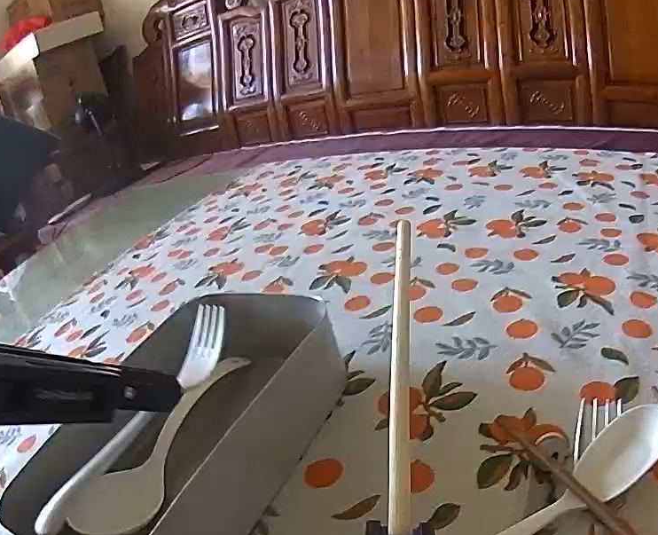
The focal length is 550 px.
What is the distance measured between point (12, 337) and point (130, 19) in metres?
1.827

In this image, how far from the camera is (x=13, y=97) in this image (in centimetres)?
182.8

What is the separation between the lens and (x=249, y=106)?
1.755 meters

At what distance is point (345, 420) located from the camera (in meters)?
0.303

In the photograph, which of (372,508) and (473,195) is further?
(473,195)

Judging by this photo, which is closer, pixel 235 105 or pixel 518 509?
pixel 518 509

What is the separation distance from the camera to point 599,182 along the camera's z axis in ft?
1.777

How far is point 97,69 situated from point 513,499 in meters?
2.263

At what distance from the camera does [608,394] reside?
0.264m

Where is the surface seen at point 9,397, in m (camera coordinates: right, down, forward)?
(-0.103, 0.034, 0.149)

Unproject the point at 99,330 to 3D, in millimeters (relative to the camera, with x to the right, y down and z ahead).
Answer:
(-233, 52, 519)

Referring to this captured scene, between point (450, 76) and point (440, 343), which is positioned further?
point (450, 76)

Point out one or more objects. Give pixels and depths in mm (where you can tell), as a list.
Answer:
- white spoon (624, 460): 206 mm
- pale wooden chopstick (399, 358)
- box (260, 464): 252 mm

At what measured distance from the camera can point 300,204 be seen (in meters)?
0.676

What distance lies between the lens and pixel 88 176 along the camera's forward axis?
6.141 ft

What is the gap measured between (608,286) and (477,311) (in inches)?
3.96

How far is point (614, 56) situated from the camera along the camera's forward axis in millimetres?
1106

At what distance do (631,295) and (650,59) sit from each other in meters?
1.029
